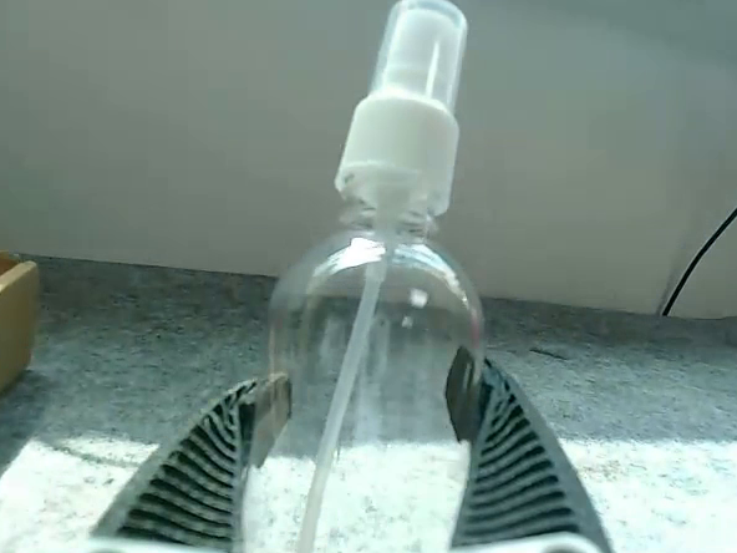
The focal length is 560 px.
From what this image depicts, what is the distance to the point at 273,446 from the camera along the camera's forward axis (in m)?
0.124

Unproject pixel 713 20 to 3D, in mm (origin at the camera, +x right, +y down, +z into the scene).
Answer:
(242, -180, 386)

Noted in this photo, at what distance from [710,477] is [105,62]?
0.358 m

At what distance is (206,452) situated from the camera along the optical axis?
11.5 cm

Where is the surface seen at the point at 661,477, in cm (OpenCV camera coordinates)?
(11.5, 7.9, 21.9)

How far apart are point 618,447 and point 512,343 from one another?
3.90 inches

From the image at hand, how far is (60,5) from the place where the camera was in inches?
11.77

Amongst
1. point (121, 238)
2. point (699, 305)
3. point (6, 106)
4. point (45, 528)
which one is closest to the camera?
point (45, 528)

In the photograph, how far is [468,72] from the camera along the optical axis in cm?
36.2

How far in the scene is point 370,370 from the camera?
0.121 meters

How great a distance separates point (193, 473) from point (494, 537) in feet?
0.188

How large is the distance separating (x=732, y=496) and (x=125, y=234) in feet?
1.106

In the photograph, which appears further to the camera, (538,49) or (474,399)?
(538,49)

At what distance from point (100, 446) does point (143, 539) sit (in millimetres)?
100

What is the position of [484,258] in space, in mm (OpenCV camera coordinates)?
(86, -13, 411)

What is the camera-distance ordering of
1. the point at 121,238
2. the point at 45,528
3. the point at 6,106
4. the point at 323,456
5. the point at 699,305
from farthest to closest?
the point at 699,305
the point at 121,238
the point at 6,106
the point at 45,528
the point at 323,456

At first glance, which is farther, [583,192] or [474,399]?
[583,192]

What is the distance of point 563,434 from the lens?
9.34 inches

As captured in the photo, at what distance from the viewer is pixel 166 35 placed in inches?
12.41

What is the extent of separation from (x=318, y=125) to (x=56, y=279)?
0.171 metres

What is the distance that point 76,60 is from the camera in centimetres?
31.0

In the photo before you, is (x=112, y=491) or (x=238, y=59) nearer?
(x=112, y=491)

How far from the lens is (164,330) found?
264 millimetres
